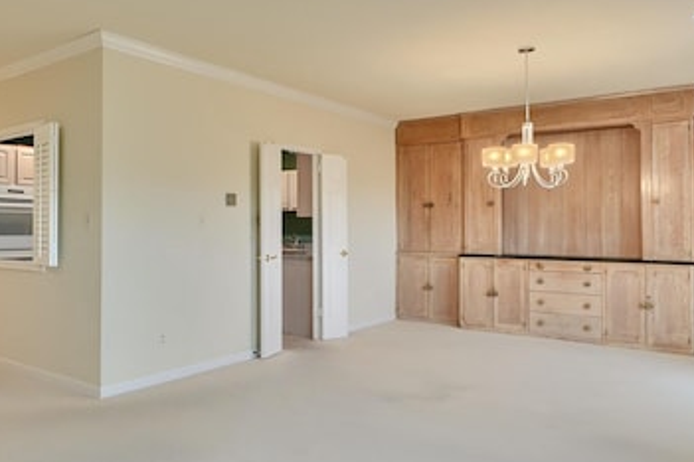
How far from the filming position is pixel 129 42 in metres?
4.25

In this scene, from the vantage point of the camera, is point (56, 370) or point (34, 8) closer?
point (34, 8)

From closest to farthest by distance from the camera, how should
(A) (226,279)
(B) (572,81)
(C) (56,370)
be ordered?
(C) (56,370) → (A) (226,279) → (B) (572,81)

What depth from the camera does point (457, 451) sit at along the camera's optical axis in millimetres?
3528

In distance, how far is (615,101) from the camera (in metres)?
7.05

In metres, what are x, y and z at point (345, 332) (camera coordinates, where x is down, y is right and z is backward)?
(1.17, -0.07, -6.80)

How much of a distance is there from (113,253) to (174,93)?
1478 mm

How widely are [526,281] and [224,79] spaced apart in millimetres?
4336

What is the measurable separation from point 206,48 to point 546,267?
4.73 m

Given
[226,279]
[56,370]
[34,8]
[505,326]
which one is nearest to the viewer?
[34,8]

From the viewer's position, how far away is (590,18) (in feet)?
14.3

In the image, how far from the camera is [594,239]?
7.62 metres

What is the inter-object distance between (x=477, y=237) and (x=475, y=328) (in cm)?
115

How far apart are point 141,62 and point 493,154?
3.21 m

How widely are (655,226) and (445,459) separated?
4.59 m

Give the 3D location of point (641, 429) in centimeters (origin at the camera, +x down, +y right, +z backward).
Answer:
(126, 182, -413)

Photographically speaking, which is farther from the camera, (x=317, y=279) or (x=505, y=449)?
(x=317, y=279)

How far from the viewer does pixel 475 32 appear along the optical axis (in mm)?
4497

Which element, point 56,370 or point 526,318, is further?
point 526,318

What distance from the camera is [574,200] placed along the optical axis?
7731 mm

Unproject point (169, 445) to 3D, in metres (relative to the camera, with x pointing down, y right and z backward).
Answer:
(1.26, -1.06, -3.32)

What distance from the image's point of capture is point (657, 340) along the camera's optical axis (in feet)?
22.2

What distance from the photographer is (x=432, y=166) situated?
26.7 feet
